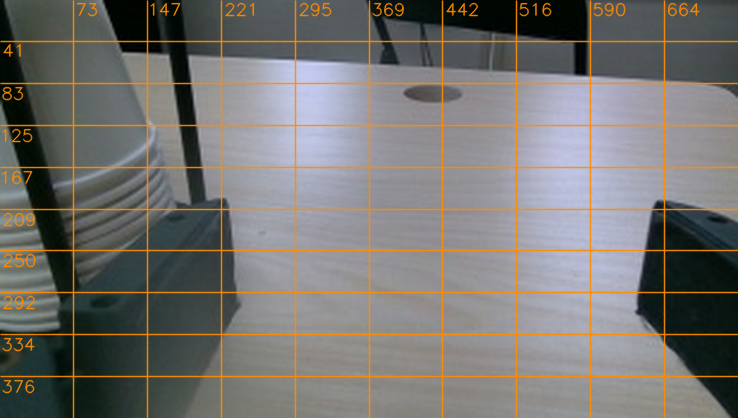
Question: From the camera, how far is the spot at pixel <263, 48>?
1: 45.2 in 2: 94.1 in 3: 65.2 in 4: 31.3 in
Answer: 3: 65.2 in

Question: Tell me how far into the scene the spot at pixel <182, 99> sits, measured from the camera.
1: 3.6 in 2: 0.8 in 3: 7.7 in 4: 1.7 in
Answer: 3: 7.7 in

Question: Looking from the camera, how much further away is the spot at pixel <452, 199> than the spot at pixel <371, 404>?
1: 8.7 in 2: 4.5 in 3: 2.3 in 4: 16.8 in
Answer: 2: 4.5 in

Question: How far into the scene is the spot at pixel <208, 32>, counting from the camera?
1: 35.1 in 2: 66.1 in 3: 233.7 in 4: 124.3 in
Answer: 2: 66.1 in

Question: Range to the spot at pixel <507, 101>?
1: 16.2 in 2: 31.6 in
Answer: 1: 16.2 in

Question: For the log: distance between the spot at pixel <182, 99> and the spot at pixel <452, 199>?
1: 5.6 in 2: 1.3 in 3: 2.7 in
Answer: 1: 5.6 in

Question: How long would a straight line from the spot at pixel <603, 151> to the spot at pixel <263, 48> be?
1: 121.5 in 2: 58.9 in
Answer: 2: 58.9 in

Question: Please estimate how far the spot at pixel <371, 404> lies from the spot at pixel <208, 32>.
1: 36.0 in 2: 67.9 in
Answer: 2: 67.9 in

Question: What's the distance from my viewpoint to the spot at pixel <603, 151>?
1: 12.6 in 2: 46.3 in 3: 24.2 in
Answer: 1: 12.6 in

